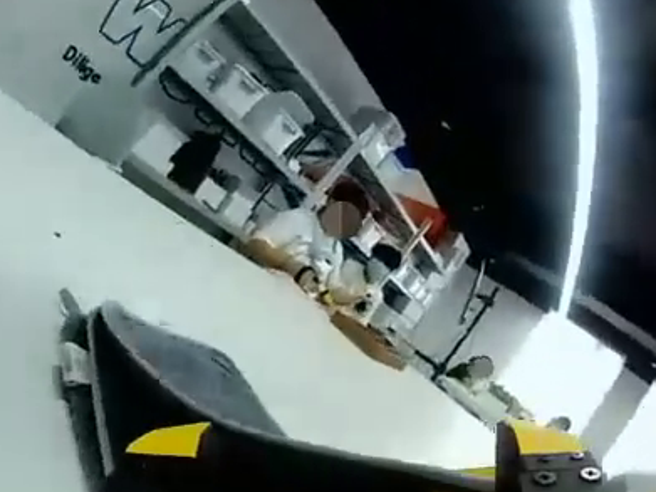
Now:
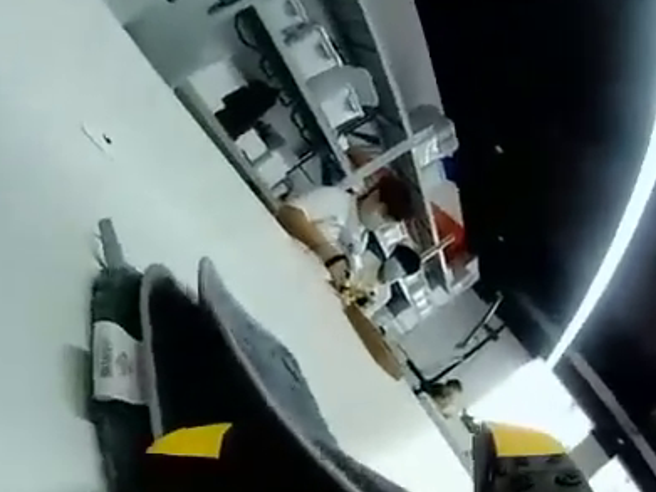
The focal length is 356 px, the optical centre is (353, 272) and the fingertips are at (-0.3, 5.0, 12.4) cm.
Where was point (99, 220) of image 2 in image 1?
[59, 290]
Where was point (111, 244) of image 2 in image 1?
[70, 302]
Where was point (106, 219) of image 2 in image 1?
[64, 288]
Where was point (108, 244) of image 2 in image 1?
[68, 303]
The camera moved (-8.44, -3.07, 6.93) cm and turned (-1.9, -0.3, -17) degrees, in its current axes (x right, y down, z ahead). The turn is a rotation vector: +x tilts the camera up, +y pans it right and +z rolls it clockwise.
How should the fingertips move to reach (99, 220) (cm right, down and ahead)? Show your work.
Match in image 1: (59, 290)
Lens distortion: too large to triangulate
Depth by eye ≈ 17.7 cm
Right of the camera ≈ -15.6 cm
Down from the camera ≈ -3.2 cm
Offset = (right, down, depth) − fingertips = (-15.6, -3.2, 17.7) − (-0.3, 5.0, 12.4) = (-15.3, -8.2, 5.3) cm
Would closing now pinch that exact spot? no
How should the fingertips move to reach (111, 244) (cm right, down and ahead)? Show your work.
Match in image 1: (70, 302)
Lens distortion: too large to triangulate
Depth by eye ≈ 16.5 cm
Right of the camera ≈ -13.5 cm
Down from the camera ≈ -1.6 cm
Offset = (right, down, depth) − fingertips = (-13.5, -1.6, 16.5) − (-0.3, 5.0, 12.4) = (-13.2, -6.6, 4.1) cm
Would closing now pinch that exact spot? no
